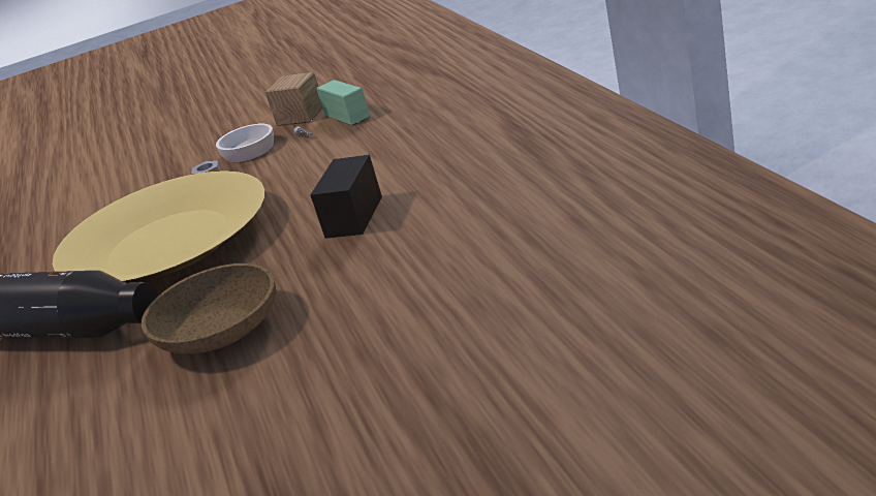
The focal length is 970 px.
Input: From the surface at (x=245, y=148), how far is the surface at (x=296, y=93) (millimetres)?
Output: 89
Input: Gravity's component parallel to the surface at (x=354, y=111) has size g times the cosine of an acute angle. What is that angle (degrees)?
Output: 0
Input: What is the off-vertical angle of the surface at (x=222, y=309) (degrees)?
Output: 90
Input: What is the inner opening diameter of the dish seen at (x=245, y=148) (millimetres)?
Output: 53
